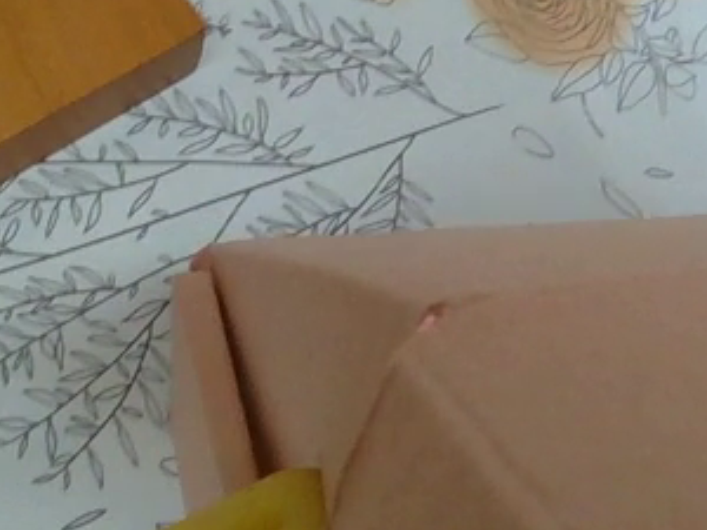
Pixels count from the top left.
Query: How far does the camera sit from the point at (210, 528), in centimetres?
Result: 8.0 centimetres
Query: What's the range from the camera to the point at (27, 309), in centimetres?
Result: 16.9 centimetres
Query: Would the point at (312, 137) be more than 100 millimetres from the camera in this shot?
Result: Yes
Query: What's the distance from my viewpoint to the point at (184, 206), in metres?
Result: 0.184 metres
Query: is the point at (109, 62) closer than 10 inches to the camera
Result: Yes
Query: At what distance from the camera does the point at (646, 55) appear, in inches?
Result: 9.0 inches
